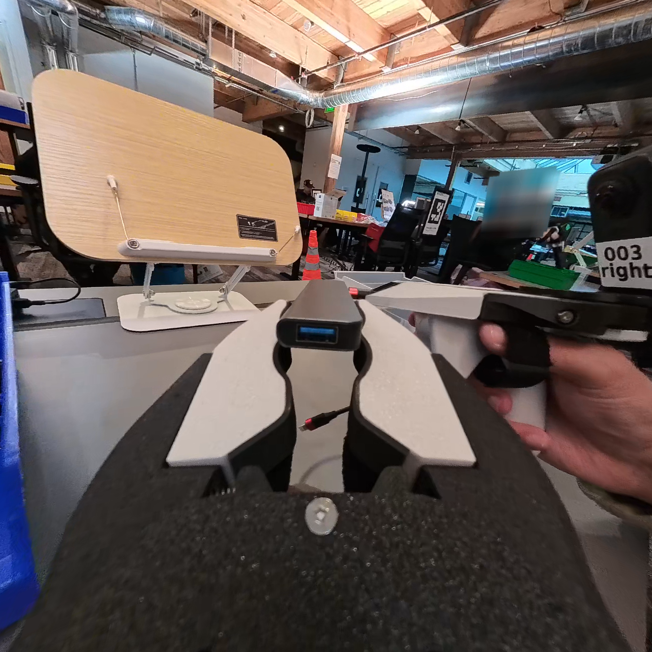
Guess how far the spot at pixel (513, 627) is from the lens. approximately 3.8cm
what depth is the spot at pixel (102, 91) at approximately 35.1cm
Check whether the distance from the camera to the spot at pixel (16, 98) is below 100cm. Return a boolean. false
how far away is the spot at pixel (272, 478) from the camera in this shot approximately 22.3cm
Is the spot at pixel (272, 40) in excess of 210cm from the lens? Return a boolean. true
